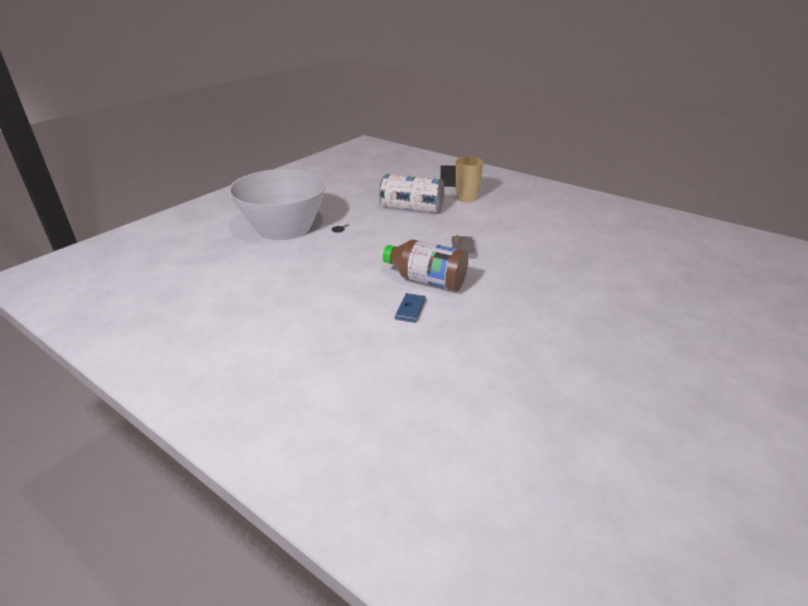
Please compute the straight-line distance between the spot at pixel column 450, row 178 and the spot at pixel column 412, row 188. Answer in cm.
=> 16.8
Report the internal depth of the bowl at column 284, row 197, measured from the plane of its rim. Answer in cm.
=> 8.2
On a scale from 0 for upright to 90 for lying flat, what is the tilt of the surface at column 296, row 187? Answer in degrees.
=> 24
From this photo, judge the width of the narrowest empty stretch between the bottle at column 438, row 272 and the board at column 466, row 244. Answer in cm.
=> 5.7
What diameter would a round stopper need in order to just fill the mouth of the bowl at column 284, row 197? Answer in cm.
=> 16.8
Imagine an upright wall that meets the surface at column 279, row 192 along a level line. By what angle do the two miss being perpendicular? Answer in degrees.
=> 65
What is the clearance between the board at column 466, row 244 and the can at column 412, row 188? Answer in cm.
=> 10.2
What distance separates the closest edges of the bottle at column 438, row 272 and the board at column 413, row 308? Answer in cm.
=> 2.7
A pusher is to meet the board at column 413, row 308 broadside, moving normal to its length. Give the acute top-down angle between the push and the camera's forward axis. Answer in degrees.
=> 74
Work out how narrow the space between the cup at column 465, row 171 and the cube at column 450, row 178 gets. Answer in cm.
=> 4.0
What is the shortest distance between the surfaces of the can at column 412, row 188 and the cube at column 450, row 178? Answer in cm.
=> 9.5
